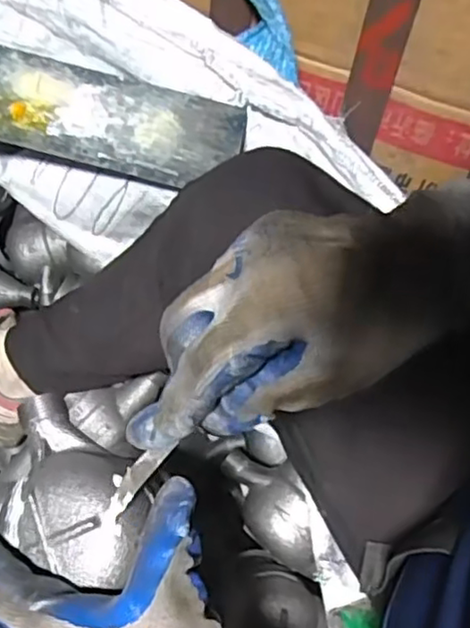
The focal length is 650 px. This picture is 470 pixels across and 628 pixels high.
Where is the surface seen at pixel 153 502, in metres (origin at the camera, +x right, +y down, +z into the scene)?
(-0.039, 0.089, 0.300)

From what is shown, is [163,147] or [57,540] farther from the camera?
[163,147]

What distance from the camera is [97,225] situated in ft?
1.954

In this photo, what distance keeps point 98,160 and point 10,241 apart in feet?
0.921

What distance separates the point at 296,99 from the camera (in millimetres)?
572

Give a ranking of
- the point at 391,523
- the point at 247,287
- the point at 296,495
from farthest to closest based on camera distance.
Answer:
the point at 296,495 → the point at 391,523 → the point at 247,287

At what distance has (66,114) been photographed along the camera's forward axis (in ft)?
1.769

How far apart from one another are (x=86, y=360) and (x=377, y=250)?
1.195ft

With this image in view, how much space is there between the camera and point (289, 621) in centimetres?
47.2

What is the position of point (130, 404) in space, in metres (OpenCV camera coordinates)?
(-0.103, 0.090, 0.634)

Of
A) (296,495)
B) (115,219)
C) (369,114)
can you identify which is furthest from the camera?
(369,114)

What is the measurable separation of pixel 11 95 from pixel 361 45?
30.3 centimetres

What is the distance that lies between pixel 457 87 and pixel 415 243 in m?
0.412

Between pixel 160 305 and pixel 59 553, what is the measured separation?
23.9 cm

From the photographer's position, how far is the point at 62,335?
1.900 ft

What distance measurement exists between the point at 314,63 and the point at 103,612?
0.535 m

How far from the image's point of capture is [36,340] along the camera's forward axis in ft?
2.034

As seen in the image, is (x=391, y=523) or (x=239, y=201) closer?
(x=391, y=523)

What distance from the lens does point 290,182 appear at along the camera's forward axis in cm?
45.8

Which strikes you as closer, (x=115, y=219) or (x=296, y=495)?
(x=296, y=495)

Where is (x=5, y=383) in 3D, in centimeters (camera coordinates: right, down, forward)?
(-23.4, 7.0, 64.4)

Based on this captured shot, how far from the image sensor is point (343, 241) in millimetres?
259

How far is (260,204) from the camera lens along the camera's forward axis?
0.450 metres
